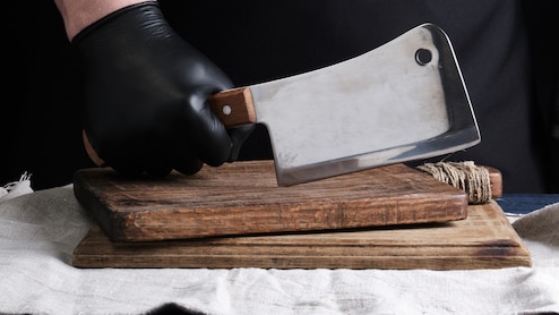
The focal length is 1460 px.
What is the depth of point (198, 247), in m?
1.011
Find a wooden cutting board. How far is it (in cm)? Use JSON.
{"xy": [330, 248], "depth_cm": 100.5}
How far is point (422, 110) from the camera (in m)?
1.074
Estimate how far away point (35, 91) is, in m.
1.718
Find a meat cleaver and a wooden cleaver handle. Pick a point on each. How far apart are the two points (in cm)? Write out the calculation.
Meat cleaver: pixel (361, 110), depth ≈ 106.9 cm
Wooden cleaver handle: pixel (218, 103), depth ≈ 111.7 cm
Gap in the image plane ≈ 10.8 cm
Depth gap = 111.7 − 106.9 = 4.8 cm
Total distance = √(gap in the image plane² + depth gap²) = √(10.8² + 4.8²) = 11.8 cm
